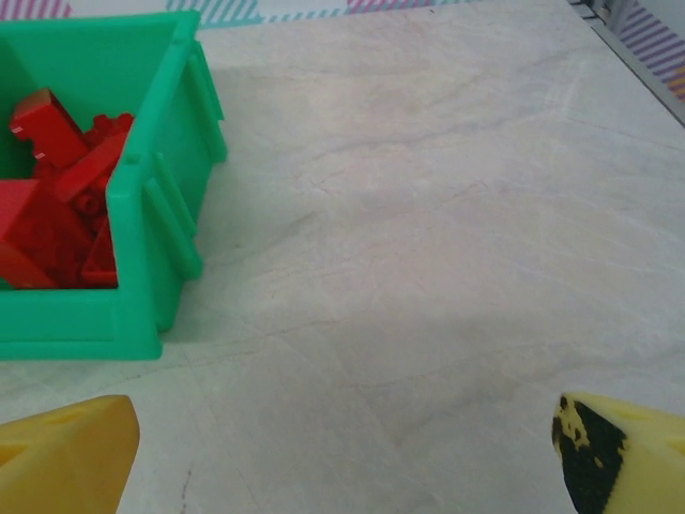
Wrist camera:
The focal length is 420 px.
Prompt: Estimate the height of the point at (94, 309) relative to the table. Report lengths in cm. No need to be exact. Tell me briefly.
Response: The point at (94, 309) is 4 centimetres above the table.

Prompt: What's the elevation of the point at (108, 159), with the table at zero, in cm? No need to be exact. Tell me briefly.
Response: Measured up from the table, the point at (108, 159) is at 4 centimetres.

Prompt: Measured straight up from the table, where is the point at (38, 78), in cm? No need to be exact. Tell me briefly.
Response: The point at (38, 78) is 5 centimetres above the table.

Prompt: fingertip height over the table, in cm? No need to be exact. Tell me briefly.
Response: The fingertips are 8 centimetres off the table.

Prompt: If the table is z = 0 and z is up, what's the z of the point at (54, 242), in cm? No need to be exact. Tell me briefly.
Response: Relative to the table, the height of the point at (54, 242) is 4 centimetres.

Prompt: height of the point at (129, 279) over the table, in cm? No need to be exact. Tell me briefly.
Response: Relative to the table, the height of the point at (129, 279) is 5 centimetres.

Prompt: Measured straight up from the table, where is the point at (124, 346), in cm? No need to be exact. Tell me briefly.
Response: Relative to the table, the height of the point at (124, 346) is 3 centimetres.

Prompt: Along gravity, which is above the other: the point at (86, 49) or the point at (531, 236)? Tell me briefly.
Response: Of the point at (86, 49) and the point at (531, 236), the point at (86, 49) is higher.

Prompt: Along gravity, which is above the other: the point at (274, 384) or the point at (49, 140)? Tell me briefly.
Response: Of the point at (274, 384) and the point at (49, 140), the point at (49, 140) is higher.

